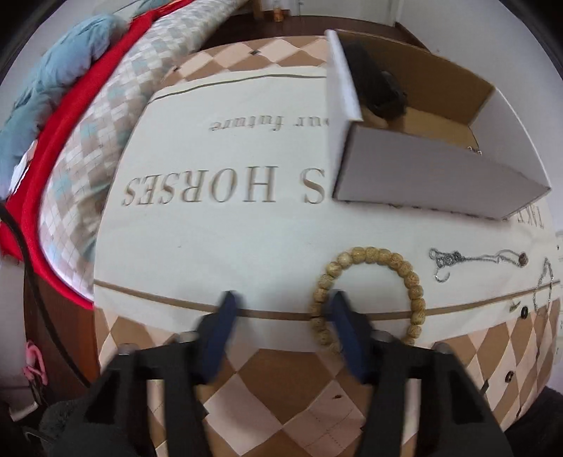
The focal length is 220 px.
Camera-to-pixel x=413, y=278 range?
Pixel x=413, y=278 sits about 11.9 centimeters away.

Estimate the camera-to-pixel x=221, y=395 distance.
11.2 centimeters, roughly.

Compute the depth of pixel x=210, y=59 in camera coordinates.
The depth is 21.1 centimeters.

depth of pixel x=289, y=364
It's 11.6 centimeters away.

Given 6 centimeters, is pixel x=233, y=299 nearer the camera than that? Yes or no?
No

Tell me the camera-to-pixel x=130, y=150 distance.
I'd estimate 17.6 centimeters.

